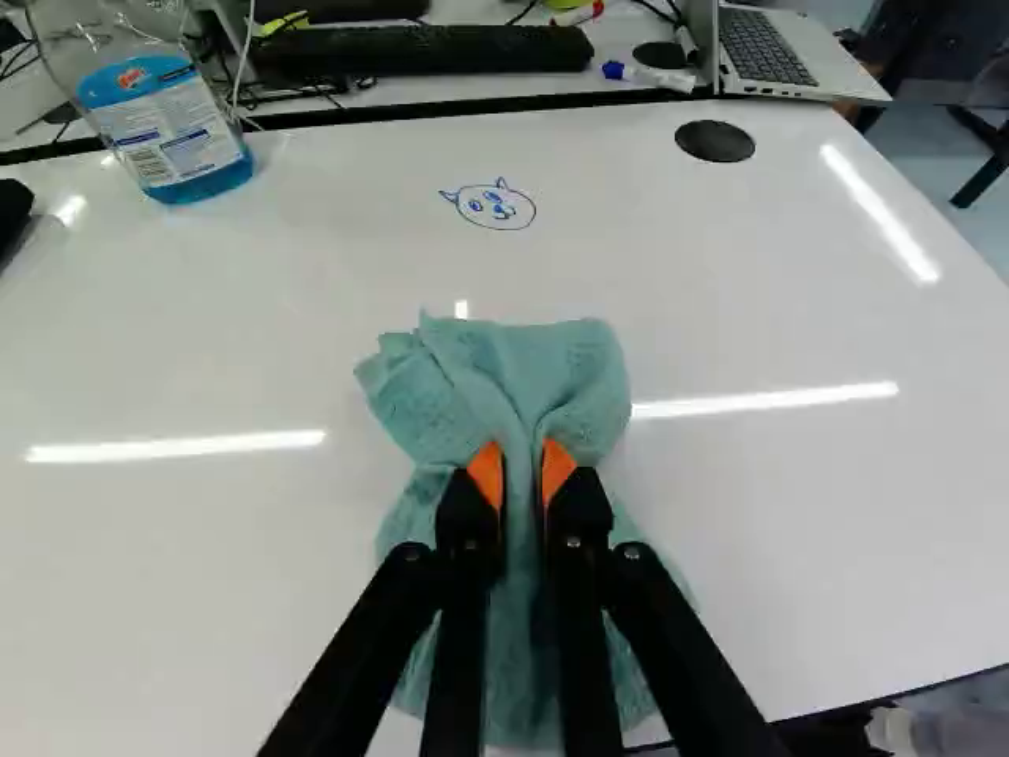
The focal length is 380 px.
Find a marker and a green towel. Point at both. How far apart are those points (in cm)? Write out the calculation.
Marker: pixel (670, 79), depth ≈ 47.3 cm
Green towel: pixel (453, 385), depth ≈ 18.0 cm
Difference across the image ≈ 45.5 cm
Depth difference = 47.3 - 18.0 = 29.3 cm
Total distance = sqrt(difference across the image^2 + depth difference^2) = sqrt(45.5^2 + 29.3^2) = 54.1 cm
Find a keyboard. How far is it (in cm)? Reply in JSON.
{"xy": [762, 55], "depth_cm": 50.0}
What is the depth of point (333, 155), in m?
0.42
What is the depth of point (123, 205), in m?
0.38
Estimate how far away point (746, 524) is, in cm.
22.7
